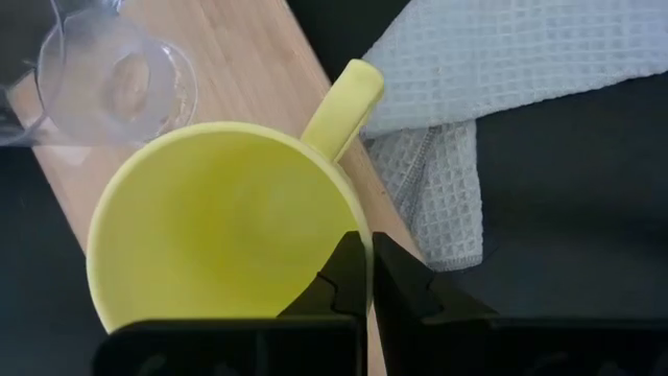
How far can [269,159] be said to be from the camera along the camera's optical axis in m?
0.128

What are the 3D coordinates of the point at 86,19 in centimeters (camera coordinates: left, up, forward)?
(16.8, 11.6, 22.5)

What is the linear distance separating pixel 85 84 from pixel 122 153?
56 mm

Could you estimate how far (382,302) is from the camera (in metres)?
0.084

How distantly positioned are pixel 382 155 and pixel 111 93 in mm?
178

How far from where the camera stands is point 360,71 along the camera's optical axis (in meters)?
0.114

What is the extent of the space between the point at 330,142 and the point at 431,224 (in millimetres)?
123

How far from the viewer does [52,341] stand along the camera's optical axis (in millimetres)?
295

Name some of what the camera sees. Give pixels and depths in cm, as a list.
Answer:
- handle (342, 102): 11.1 cm

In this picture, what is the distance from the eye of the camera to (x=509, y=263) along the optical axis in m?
0.206

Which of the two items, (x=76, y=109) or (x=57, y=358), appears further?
(x=57, y=358)

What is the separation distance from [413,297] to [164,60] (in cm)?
20.7

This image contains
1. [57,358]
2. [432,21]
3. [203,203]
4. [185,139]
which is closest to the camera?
[185,139]

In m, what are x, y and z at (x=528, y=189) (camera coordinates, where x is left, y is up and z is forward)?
(-0.115, 0.001, 0.201)

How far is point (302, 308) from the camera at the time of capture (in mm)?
61

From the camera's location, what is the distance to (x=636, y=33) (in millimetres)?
172

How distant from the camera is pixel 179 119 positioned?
0.203 metres

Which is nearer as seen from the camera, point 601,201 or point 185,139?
point 185,139
